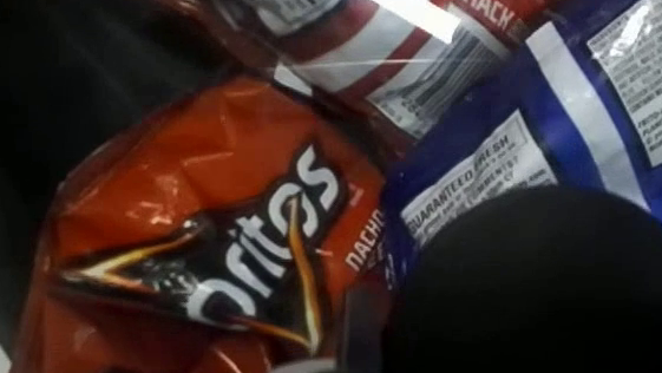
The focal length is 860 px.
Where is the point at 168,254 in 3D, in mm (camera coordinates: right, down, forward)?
(-38, 16, 206)

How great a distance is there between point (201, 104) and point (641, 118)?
11.1cm

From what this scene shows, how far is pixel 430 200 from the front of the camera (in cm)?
23.2

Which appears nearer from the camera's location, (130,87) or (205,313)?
(205,313)

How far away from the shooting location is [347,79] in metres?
0.227

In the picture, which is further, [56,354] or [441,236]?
[56,354]

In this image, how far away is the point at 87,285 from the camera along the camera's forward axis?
7.95 inches

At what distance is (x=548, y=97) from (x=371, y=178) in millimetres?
58

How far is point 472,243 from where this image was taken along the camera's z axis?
14.9 centimetres

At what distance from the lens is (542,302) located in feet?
0.479

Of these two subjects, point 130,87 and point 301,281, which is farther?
point 130,87

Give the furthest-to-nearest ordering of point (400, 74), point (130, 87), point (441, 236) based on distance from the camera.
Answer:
point (130, 87), point (400, 74), point (441, 236)

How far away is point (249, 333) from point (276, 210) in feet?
0.109

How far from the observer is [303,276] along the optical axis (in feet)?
0.715

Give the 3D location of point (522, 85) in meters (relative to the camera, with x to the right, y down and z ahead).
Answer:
(0.049, -0.026, 0.221)

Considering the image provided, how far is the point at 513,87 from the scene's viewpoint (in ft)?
0.731

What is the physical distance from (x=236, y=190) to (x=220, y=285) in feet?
0.090

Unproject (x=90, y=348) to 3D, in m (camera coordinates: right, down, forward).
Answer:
(-0.057, 0.039, 0.205)

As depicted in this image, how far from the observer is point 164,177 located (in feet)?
0.706

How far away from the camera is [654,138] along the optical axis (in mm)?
211

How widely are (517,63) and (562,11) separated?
1.7cm

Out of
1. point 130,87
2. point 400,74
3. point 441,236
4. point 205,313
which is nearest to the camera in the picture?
point 441,236

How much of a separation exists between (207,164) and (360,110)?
0.045 meters
